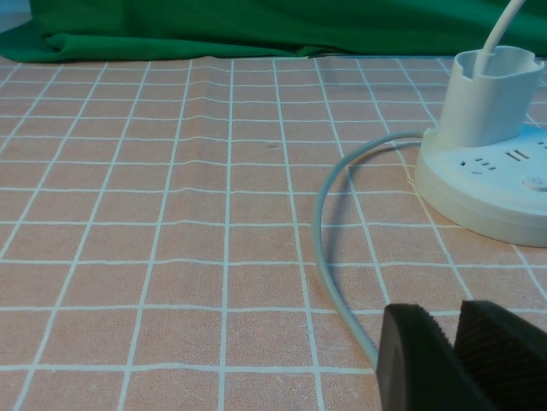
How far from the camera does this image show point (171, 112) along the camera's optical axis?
491mm

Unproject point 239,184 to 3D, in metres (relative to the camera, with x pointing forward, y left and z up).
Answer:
(0.399, 0.026, 0.017)

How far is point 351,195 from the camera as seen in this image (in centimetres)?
39.2

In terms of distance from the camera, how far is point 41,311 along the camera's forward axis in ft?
0.946

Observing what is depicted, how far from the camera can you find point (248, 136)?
0.459m

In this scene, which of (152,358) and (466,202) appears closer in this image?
(152,358)

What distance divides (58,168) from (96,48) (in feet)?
0.770

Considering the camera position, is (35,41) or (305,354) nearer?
(305,354)

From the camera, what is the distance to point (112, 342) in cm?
27.4

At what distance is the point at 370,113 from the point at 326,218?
175 millimetres

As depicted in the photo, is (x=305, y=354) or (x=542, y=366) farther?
(x=305, y=354)

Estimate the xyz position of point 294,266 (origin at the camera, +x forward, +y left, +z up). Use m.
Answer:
(0.327, -0.013, -0.039)

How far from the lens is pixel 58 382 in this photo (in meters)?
0.252

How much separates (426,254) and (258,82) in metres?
0.290

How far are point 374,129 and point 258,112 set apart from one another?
4.36 inches

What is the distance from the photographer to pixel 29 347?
0.269 m

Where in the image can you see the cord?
(317, 228)

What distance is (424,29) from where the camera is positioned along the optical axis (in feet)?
2.004
